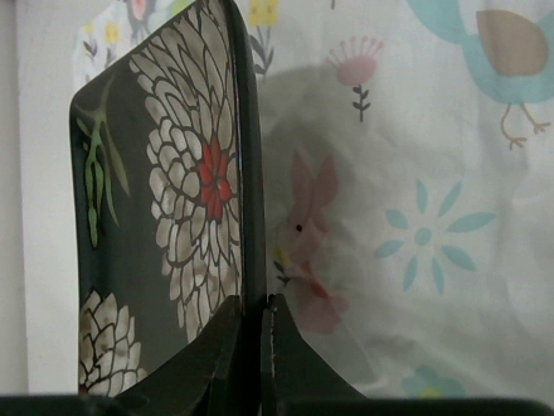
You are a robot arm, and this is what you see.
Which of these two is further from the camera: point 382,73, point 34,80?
point 34,80
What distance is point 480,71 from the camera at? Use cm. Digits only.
14.6
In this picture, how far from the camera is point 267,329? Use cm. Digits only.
10.9
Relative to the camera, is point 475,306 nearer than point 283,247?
yes
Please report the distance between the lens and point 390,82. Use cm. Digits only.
17.1
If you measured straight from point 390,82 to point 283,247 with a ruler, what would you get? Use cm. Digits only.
8.0
